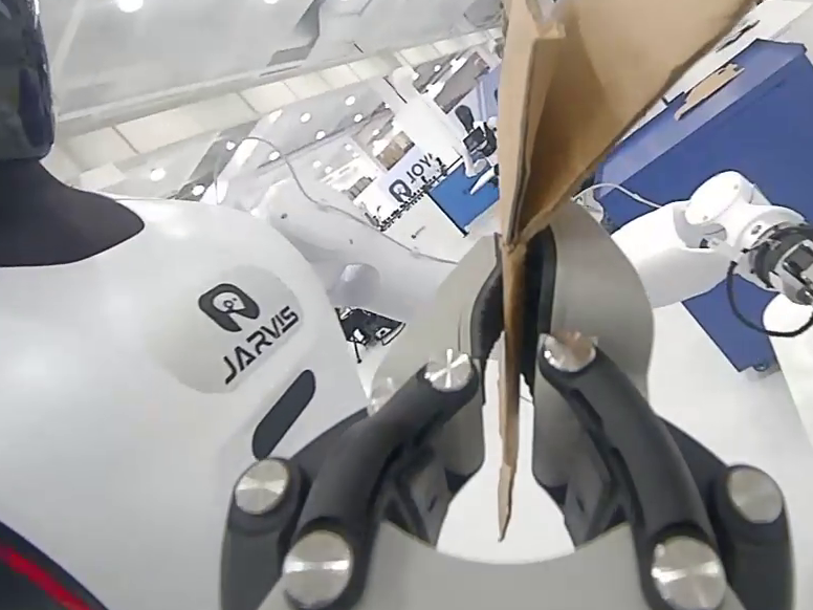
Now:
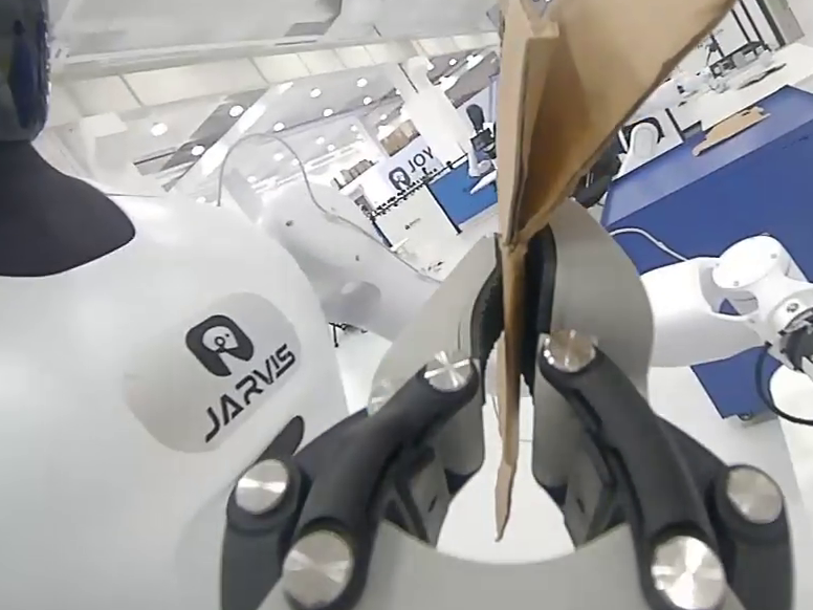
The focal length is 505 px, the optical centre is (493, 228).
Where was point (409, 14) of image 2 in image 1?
[387, 26]
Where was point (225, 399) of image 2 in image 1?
[239, 350]
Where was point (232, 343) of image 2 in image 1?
[239, 305]
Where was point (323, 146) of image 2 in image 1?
[320, 169]
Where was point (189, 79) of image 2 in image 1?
[180, 119]
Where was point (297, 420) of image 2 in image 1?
[306, 374]
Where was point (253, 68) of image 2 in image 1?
[241, 102]
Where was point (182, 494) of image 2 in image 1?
[210, 428]
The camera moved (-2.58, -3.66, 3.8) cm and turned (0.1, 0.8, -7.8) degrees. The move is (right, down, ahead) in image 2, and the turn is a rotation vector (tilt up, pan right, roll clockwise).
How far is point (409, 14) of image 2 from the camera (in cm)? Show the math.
Same point in image 1: (387, 26)
Lens distortion: small
With the camera's turn undone = (387, 26) rotated by (-0.1, -0.8, 7.8) degrees = (408, 13)
Shift in x = 408 - 409 = -1 px, too small to triangulate
Depth by eye ≈ 643.9 cm
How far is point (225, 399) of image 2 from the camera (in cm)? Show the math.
Same point in image 1: (239, 350)
Lens distortion: too large to triangulate
Depth by eye ≈ 24.8 cm
